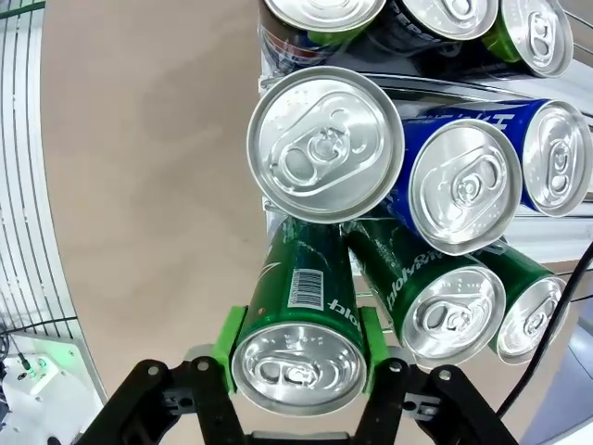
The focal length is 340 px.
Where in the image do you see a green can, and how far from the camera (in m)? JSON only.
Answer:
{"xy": [301, 324], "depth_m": 0.101}

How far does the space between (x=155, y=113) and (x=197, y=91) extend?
0.038 m

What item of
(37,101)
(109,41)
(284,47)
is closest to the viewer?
(284,47)

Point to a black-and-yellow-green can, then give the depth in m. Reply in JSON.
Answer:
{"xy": [314, 24], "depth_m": 0.107}

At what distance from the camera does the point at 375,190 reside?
109 mm

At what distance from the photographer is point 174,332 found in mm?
287

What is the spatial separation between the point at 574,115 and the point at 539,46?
0.038m

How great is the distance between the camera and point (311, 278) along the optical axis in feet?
0.415

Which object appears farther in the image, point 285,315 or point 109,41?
point 109,41

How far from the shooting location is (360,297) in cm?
28.1

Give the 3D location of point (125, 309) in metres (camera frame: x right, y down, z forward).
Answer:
(-0.160, 0.074, 0.279)

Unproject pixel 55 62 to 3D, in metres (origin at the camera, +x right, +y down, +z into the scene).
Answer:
(-0.209, -0.146, 0.208)

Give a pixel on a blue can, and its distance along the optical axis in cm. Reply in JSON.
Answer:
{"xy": [459, 181], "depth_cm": 11.0}

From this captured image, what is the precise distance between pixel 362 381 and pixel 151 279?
8.79 inches

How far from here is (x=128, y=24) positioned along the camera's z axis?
0.674ft

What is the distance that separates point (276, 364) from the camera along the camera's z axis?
0.346ft

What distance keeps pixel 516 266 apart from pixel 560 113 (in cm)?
7.7

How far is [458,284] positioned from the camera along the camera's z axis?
0.124 m

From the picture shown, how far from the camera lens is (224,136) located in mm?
238

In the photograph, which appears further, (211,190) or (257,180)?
(211,190)
